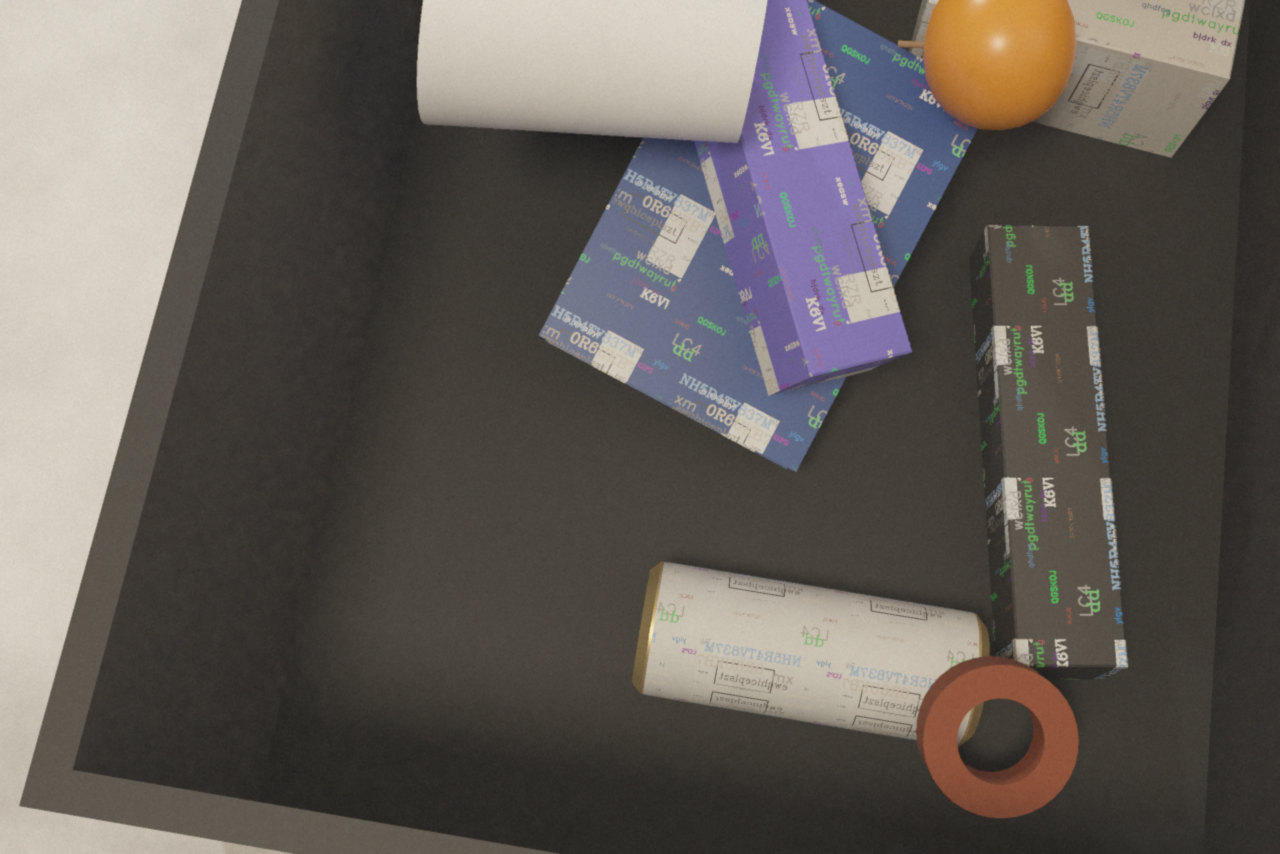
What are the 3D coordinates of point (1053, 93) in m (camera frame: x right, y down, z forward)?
(0.156, -0.126, 0.584)

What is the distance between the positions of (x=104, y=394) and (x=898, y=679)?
35.9 centimetres

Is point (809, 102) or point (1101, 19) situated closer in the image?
point (809, 102)

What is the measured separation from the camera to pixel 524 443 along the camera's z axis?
666 mm

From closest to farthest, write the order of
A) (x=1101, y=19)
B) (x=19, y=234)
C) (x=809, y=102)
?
(x=809, y=102) → (x=1101, y=19) → (x=19, y=234)

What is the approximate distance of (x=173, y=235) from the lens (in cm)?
69.5

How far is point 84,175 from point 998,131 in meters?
0.42

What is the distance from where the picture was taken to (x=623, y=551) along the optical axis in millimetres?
652

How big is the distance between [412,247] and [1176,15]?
1.124 ft

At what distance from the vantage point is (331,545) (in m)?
0.65

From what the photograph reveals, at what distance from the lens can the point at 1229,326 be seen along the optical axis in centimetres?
68.6

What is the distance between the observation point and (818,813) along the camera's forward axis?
0.62m

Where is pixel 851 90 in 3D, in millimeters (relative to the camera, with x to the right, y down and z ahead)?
(85, -136, 624)

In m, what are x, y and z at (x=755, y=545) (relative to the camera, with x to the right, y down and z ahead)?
(0.049, 0.050, 0.654)

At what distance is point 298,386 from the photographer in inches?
22.79

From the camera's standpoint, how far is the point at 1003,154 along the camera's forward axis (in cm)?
71.0

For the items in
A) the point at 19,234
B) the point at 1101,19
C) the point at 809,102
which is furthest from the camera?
the point at 19,234

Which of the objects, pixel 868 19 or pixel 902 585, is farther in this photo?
pixel 868 19

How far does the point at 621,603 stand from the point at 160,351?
0.26m

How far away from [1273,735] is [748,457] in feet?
0.76

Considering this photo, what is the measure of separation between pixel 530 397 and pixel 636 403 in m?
0.05

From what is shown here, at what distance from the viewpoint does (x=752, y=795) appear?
62.4 centimetres
